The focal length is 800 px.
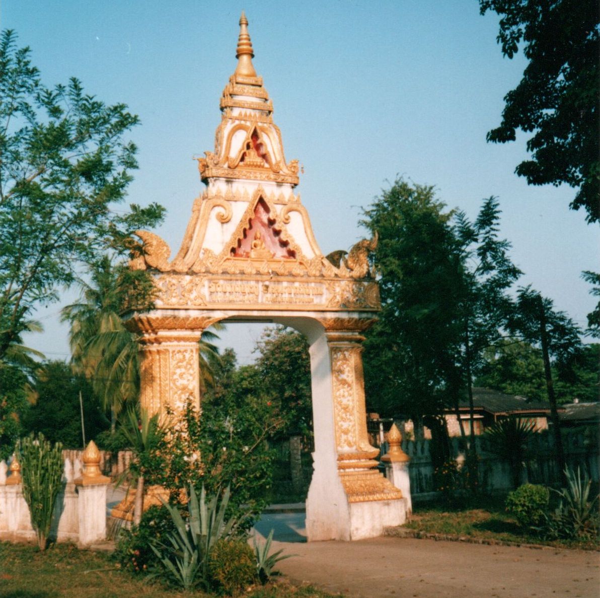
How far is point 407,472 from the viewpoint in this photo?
15656mm

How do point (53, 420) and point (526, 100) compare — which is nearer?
point (526, 100)

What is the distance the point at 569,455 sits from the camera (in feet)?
67.1

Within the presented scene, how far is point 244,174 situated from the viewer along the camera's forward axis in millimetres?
15180

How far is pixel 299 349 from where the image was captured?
35281 mm

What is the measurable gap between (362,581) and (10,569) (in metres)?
5.63

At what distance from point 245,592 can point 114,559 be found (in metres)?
3.01

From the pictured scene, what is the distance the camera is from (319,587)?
32.3ft

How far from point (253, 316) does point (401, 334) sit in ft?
14.5

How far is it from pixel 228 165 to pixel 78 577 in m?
7.74

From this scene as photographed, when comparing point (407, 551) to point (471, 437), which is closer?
point (407, 551)

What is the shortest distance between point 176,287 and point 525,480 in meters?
9.84

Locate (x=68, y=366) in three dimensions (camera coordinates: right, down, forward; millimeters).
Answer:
(-11862, 3439, 41094)

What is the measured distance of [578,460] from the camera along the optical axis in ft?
66.5

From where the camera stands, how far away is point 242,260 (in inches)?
579

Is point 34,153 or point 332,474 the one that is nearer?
point 34,153

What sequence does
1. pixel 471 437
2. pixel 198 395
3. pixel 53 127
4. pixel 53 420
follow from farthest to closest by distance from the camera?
1. pixel 53 420
2. pixel 471 437
3. pixel 198 395
4. pixel 53 127

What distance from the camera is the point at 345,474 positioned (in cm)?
1462

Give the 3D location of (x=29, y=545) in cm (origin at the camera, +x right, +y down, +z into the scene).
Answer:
(-512, 467, 1523)

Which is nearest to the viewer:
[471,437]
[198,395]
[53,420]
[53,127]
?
[53,127]

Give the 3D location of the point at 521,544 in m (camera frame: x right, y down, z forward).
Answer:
(3.27, 3.61, 11.83)

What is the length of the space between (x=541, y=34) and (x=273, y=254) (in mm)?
6047

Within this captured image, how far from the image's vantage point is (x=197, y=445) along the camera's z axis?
11.1 m
